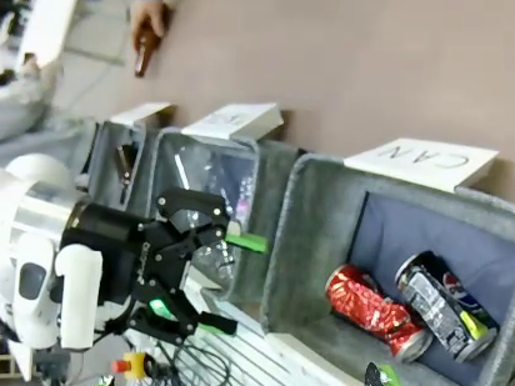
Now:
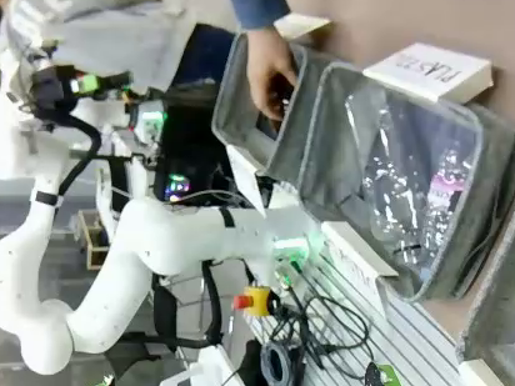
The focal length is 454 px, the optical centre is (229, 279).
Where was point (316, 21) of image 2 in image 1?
[159, 106]
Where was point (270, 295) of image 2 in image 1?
[146, 357]
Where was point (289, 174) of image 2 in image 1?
hidden
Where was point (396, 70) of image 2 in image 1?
[207, 125]
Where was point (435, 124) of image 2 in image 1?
[244, 166]
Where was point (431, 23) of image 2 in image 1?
[243, 88]
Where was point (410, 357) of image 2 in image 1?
[261, 378]
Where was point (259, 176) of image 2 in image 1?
hidden
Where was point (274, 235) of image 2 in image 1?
hidden
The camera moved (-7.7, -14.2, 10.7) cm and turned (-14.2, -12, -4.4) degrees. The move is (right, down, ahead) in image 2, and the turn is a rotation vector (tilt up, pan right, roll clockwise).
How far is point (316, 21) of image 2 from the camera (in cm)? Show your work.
In image 1: (159, 106)
Lens distortion: too large to triangulate
Estimated depth: about 70.5 cm
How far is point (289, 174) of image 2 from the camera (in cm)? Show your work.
In image 1: hidden, so can't triangulate
Estimated depth: about 71.1 cm
